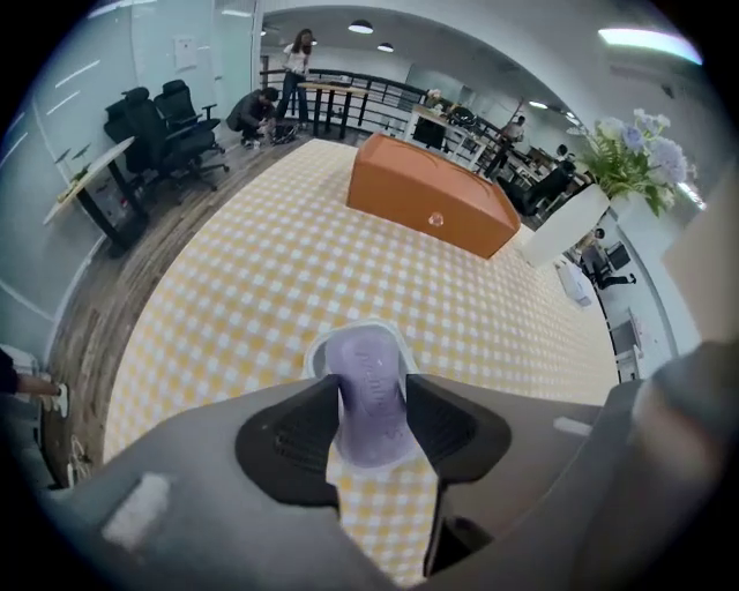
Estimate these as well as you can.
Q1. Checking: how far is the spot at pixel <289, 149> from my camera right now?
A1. I'd say 1706 mm.

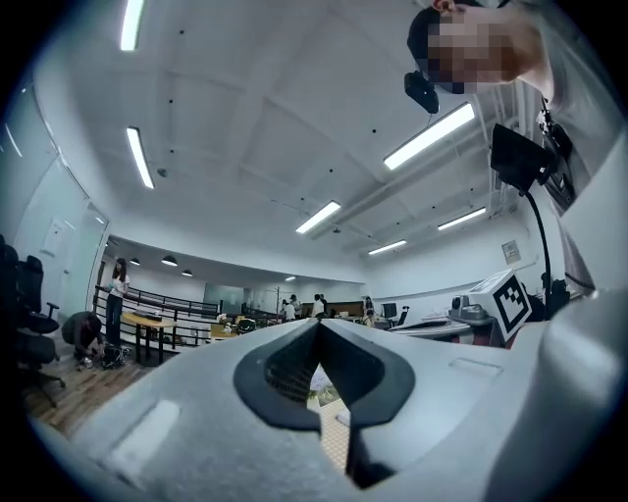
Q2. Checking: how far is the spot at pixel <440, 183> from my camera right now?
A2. I'd say 2523 mm.

